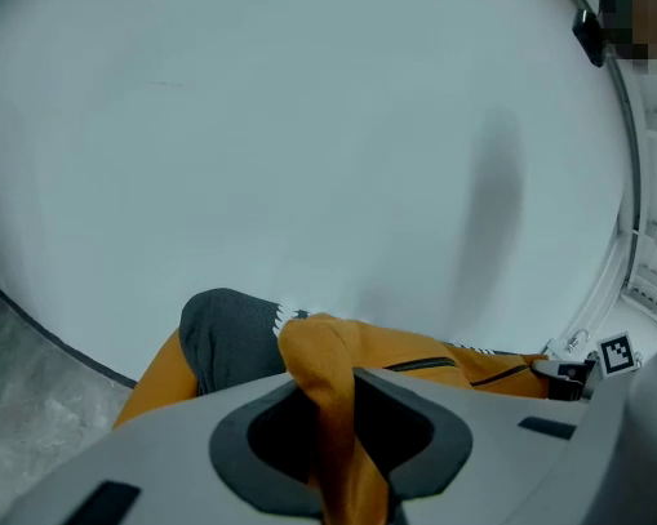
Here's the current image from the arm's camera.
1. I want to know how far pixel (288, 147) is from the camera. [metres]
around 0.318m
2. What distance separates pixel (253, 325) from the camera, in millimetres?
around 355mm
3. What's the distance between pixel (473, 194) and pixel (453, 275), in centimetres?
around 21.5cm
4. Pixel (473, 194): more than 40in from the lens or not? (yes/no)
no
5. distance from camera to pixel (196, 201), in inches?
around 12.6in
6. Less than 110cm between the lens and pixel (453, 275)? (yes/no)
yes
